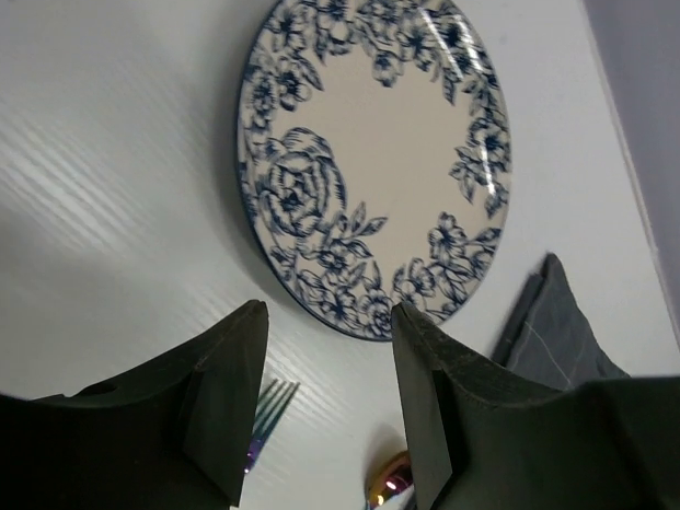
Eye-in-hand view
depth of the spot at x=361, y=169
I'd say 25.9 cm.
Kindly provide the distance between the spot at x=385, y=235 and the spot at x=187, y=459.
My estimate is 21.1 cm.
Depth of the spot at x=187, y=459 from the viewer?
Looks like 7.5 cm.
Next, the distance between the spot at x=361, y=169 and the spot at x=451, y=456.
Just about 21.1 cm.
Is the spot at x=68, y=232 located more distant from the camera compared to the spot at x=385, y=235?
no
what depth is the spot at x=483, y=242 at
The spot at x=483, y=242 sits about 31.2 cm away.
